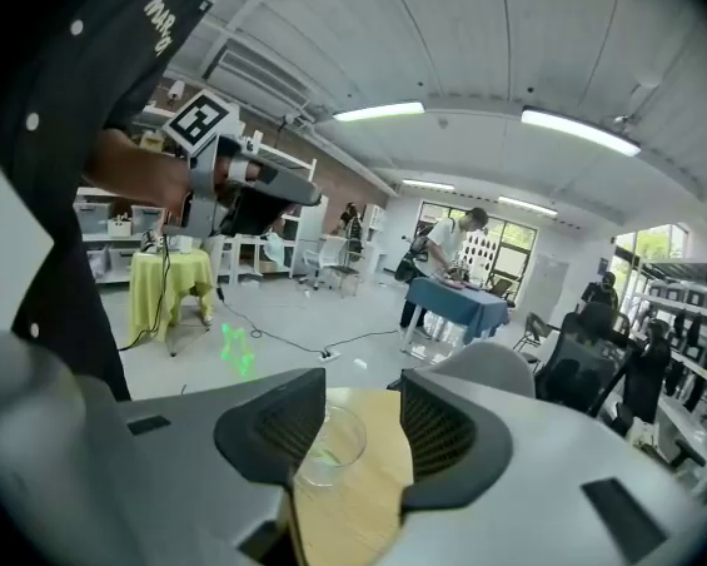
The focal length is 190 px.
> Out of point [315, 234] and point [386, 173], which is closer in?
point [315, 234]
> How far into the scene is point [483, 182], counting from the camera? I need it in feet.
10.0
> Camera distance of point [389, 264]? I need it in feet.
20.0
